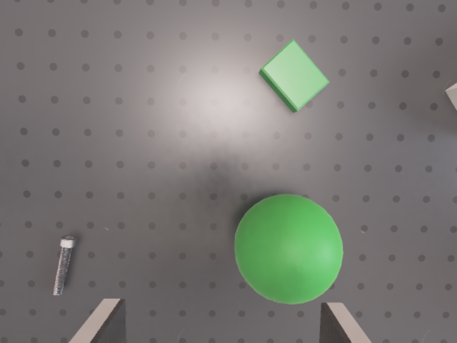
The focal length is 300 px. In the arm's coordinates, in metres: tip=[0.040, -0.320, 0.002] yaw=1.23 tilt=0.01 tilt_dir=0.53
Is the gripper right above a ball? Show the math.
Ball: at (288, 249)
Where the gripper would land: (223, 233)
Gap right in the picture ≈ 0.030 m
Gap up in the picture ≈ 0.011 m (measured parallel to the ground, though from here the point appears below the landing spot)
Picture right, in the arm's axes = (cos(yaw), sin(yaw)) = (cos(1.23), sin(1.23)) = (0.334, 0.942)
Picture up, in the arm's axes = (-sin(yaw), cos(yaw)) = (-0.942, 0.334)
Move = gap right × picture right + gap up × picture up = 0.030 × (0.334, 0.942) + 0.011 × (-0.942, 0.334) = (0.000, 0.032) m
New position = tip + move = (0.040, -0.320) + (0.000, 0.032) = (0.040, -0.288) m
Length of the move = √(0.000² + 0.032²) = 0.032 m
Lined up (within 0.02 m)? 0.032 ≥ 0.02, so no
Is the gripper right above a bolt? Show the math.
Bolt: at (63, 262)
Where the gripper would land: (223, 233)
Gap right in the picture ≈ -0.101 m
Gap up in the picture ≈ -0.019 m
Picture right, in the arm's axes = (cos(yaw), sin(yaw)) = (cos(1.23), sin(1.23)) = (0.334, 0.942)
Picture up, in the arm's axes = (-sin(yaw), cos(yaw)) = (-0.942, 0.334)
Move = gap right × picture right + gap up × picture up = -0.101 × (0.334, 0.942) + (-0.019) × (-0.942, 0.334) = (-0.016, -0.101) m
New position = tip + move = (0.040, -0.320) + (-0.016, -0.101) = (0.024, -0.421) m
Length of the move = √((-0.016)² + (-0.101)²) = 0.102 m
Lined up (within 0.02 m)? 0.102 ≥ 0.02, so no
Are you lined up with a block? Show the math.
Block: at (293, 76)
Where the gripper would land: (223, 233)
Gap right in the picture ≈ 0.039 m
Gap up in the picture ≈ 0.098 m
Picture right, in the arm's axes = (cos(yaw), sin(yaw)) = (cos(1.23), sin(1.23)) = (0.334, 0.942)
Picture up, in the arm's axes = (-sin(yaw), cos(yaw)) = (-0.942, 0.334)
Move = gap right × picture right + gap up × picture up = 0.039 × (0.334, 0.942) + 0.098 × (-0.942, 0.334) = (-0.079, 0.069) m
New position = tip + move = (0.040, -0.320) + (-0.079, 0.069) = (-0.039, -0.251) m
Length of the move = √((-0.079)² + 0.069²) = 0.105 m
Lined up (within 0.02 m)? 0.105 ≥ 0.02, so no
